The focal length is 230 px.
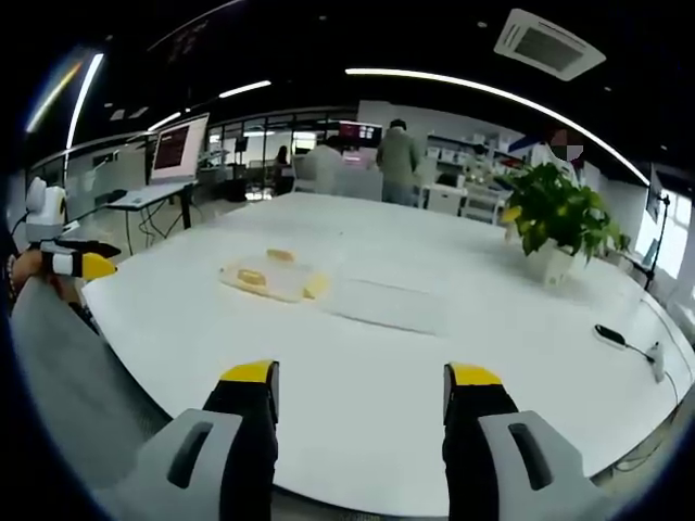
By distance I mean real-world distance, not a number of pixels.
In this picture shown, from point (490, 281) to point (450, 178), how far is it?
5189 mm

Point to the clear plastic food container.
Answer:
[273,276]

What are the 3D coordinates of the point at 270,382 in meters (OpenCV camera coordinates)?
(-0.034, 0.047, 0.079)

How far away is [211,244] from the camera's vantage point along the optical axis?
0.517 metres

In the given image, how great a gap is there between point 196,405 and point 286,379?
109 millimetres

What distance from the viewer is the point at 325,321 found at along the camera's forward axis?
31.5 cm

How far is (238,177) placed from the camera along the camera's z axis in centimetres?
467.8

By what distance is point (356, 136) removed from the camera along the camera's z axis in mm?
3077

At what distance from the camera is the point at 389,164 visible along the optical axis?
2526 millimetres

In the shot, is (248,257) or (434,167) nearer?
(248,257)

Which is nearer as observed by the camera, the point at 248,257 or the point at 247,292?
the point at 247,292

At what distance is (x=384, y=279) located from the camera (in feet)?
1.448

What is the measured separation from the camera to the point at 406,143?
2361 mm

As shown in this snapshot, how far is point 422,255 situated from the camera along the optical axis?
22.51 inches

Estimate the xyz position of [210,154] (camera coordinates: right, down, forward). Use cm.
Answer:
(-365.6, -274.2, 441.2)

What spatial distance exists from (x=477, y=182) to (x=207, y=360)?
457.3 cm

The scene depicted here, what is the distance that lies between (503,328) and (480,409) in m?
0.334

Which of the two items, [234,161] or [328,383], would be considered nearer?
[328,383]
